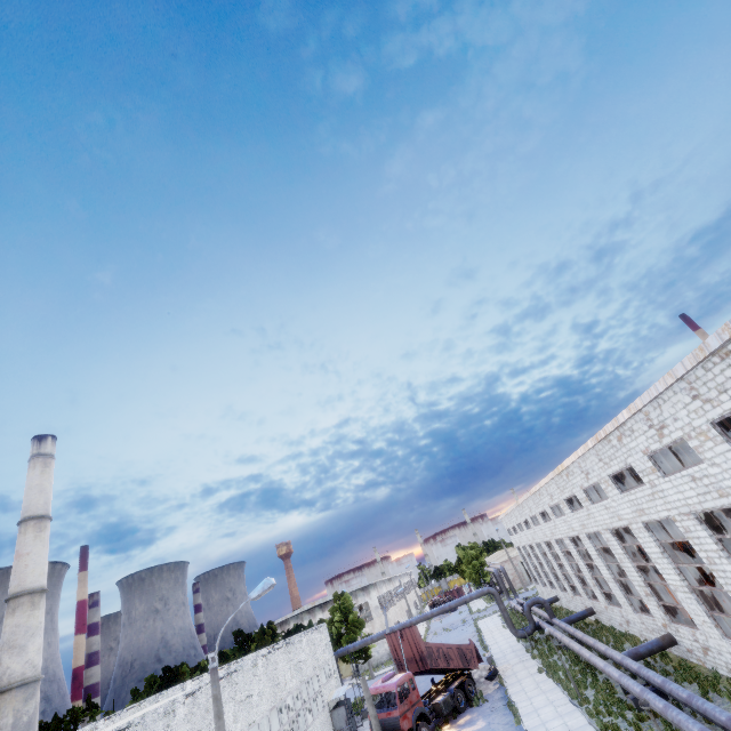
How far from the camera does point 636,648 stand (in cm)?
2048

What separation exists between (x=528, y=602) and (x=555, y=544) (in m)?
5.97

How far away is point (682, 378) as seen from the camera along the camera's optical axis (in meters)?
12.6

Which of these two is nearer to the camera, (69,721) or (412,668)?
(412,668)

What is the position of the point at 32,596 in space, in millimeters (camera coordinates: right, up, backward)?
(-27414, -19044, -30094)

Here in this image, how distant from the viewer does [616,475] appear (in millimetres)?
20516

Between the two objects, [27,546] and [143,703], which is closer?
[27,546]

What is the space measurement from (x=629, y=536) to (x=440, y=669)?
54.0 ft

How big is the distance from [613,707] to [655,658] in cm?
493

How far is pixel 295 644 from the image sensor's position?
2845 centimetres

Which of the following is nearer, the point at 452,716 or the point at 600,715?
the point at 600,715

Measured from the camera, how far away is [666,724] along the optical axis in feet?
50.5

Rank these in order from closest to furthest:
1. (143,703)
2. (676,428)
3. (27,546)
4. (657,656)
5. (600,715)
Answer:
(676,428), (600,715), (657,656), (27,546), (143,703)

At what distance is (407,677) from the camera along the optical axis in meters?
23.8

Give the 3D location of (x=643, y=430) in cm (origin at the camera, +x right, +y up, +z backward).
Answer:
(1188, -276, -1561)

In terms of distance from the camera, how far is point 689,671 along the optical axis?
1797cm

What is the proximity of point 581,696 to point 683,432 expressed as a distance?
662 inches

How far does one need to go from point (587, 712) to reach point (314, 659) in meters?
20.9

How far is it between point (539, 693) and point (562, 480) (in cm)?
1338

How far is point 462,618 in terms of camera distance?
62.5 m

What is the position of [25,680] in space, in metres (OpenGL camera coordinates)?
(-25.23, -23.37, -27.14)

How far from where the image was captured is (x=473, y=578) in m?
67.9

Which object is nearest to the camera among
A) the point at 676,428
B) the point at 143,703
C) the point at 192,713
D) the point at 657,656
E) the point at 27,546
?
the point at 676,428
